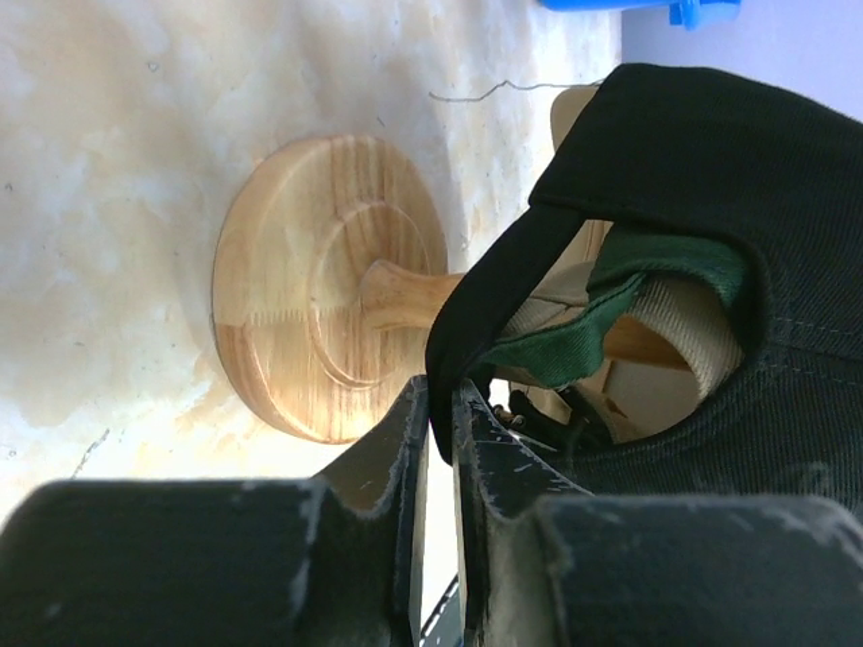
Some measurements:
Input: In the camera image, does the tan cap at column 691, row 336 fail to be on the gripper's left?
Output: yes
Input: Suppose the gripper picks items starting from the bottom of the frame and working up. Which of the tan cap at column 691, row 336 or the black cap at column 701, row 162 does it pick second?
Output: the black cap
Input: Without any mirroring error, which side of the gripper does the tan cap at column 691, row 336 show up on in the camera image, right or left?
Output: right
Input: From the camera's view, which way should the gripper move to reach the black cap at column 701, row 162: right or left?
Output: right
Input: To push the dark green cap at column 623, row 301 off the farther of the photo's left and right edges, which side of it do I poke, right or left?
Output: right
